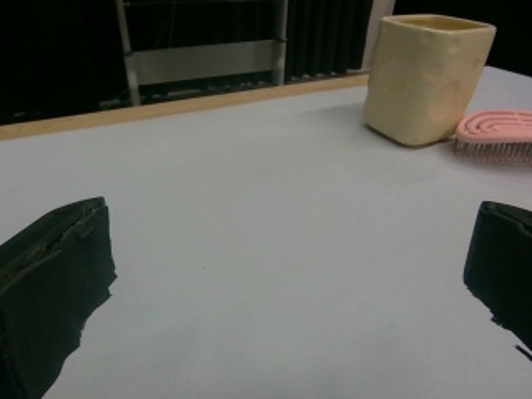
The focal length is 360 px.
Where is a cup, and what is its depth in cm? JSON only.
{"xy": [431, 49], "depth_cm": 30.8}
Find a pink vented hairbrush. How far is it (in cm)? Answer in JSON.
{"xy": [502, 137], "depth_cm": 32.2}
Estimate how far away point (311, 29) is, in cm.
226.2
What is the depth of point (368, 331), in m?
0.19
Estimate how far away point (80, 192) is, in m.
0.29
